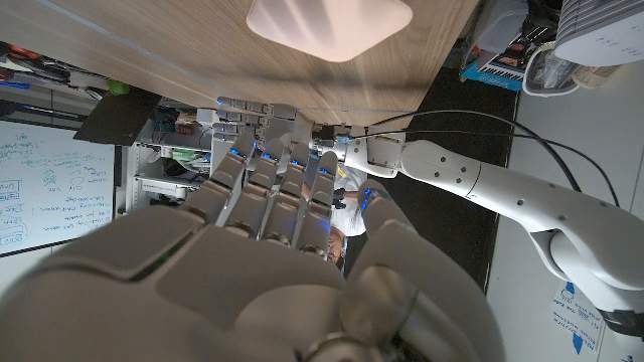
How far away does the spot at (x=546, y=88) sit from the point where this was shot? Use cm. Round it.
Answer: 110 cm
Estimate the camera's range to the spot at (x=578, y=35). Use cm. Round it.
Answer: 60 cm
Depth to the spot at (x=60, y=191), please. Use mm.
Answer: 1524 mm
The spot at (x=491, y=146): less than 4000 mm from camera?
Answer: Yes
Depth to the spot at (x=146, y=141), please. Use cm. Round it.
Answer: 196 cm
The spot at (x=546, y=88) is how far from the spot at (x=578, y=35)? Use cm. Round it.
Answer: 66 cm
